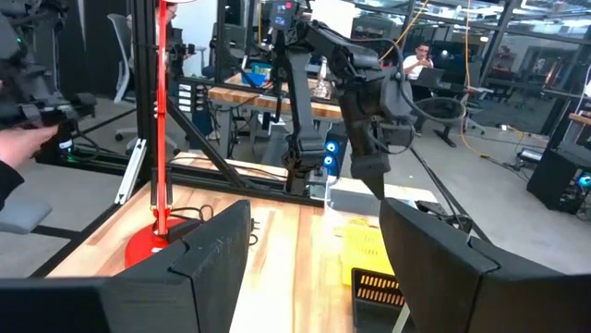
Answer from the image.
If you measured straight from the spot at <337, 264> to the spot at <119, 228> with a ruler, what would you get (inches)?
16.5
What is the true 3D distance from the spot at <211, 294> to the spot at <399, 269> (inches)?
2.3
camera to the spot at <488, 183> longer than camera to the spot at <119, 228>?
yes
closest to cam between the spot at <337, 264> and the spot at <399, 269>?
spot at <399, 269>
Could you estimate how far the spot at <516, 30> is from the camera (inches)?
163.0
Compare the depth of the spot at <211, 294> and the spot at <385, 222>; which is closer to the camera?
spot at <211, 294>
